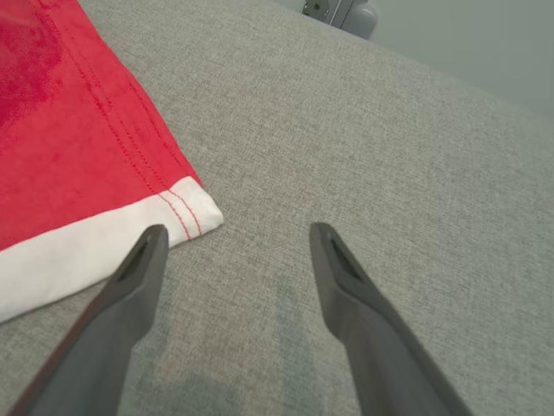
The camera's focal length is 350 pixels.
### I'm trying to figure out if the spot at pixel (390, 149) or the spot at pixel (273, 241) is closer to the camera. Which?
the spot at pixel (273, 241)

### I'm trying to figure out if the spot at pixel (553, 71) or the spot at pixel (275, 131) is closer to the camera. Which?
the spot at pixel (275, 131)

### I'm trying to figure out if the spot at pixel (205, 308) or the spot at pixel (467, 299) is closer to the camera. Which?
the spot at pixel (205, 308)

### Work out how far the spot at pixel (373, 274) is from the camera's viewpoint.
6.2 inches

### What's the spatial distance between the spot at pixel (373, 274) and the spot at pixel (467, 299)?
1.8 inches

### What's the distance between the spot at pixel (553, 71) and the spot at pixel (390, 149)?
17.5 inches

